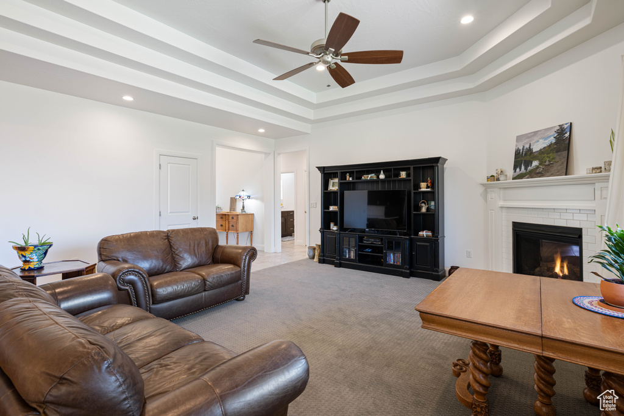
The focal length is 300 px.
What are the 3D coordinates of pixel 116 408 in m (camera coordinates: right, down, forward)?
(-0.52, 0.54, 0.80)

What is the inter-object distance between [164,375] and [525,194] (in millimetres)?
4205

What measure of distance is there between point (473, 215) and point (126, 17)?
5.05 m

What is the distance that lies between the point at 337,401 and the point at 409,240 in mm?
3341

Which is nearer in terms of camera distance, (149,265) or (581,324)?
(581,324)

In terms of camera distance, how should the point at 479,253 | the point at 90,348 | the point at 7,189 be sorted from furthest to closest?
the point at 479,253 → the point at 7,189 → the point at 90,348

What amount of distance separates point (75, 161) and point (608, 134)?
6164 mm

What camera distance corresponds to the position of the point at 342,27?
242cm

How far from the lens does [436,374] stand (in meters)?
2.09

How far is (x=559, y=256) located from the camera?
340 cm

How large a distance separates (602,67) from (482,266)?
2768mm

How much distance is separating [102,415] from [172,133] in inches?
200

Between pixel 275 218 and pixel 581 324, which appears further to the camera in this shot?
pixel 275 218

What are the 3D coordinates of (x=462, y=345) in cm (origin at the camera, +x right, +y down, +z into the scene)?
(126, 115, 251)

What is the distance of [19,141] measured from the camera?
365cm

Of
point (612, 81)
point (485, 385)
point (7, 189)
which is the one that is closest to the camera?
point (485, 385)

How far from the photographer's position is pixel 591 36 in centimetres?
296

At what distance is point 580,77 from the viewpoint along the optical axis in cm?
311

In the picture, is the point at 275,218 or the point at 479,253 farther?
the point at 275,218

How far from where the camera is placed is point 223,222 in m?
7.50

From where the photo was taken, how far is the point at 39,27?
2.74 m

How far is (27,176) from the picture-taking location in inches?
146

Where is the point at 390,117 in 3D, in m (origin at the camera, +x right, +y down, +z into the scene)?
(1.42, -1.62, 5.38)
